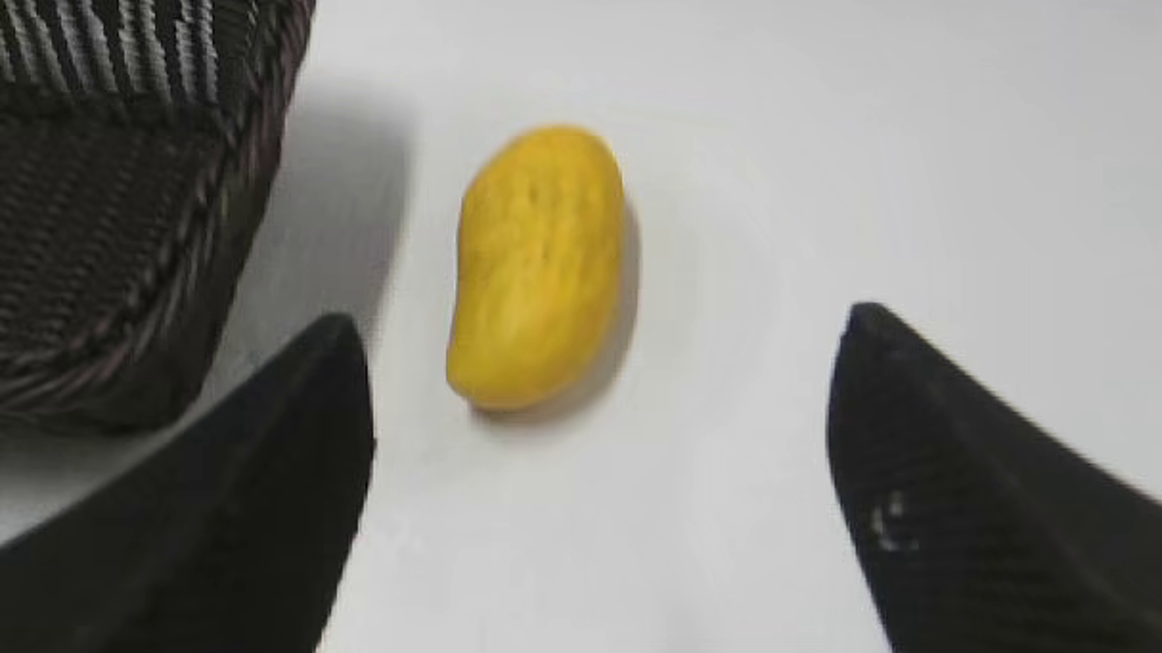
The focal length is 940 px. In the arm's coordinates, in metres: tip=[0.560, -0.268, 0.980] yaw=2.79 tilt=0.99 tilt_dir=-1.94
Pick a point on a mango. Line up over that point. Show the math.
Mango: at (540, 265)
Spot straight below the gripper: (572, 626)
Error right in the image ≈ -0.013 m
Error up in the image ≈ 0.105 m
Image right, in the arm's axes = (cos(yaw), sin(yaw)) = (cos(2.79), sin(2.79)) = (-0.939, 0.344)
Image up, in the arm's axes = (-sin(yaw), cos(yaw)) = (-0.344, -0.939)
Move = error right × image right + error up × image up = -0.013 × (-0.939, 0.344) + 0.105 × (-0.344, -0.939) = (-0.024, -0.103) m
Target = tip + move = (0.560, -0.268) + (-0.024, -0.103) = (0.536, -0.371) m
Distance to move = √((-0.024)² + (-0.103)²) = 0.106 m
Lined up before moving (within 0.02 m)? 0.106 ≥ 0.02, so no
